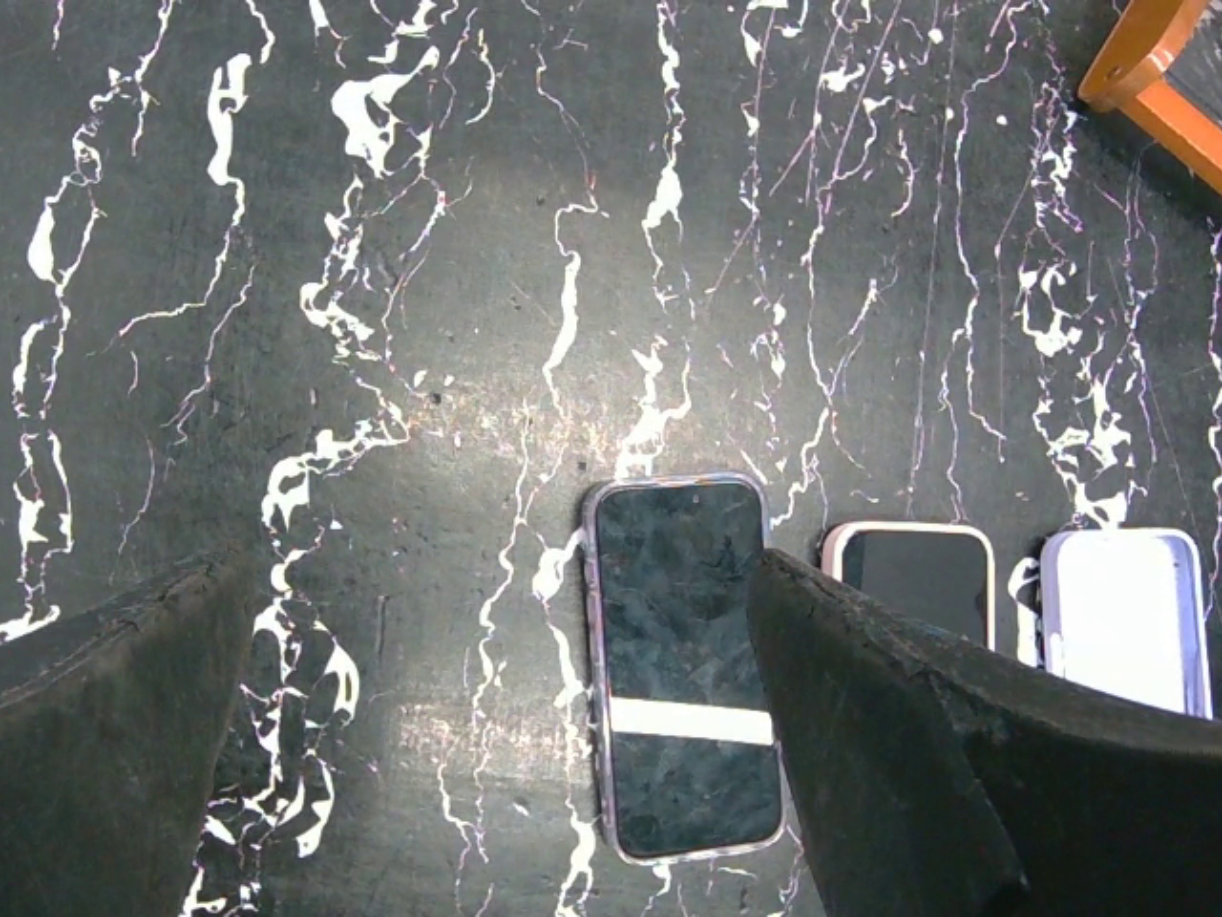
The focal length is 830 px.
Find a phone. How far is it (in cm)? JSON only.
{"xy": [676, 530], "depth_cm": 32.6}
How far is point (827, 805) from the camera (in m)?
0.113
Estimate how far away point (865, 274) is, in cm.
35.7
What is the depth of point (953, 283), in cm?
36.4
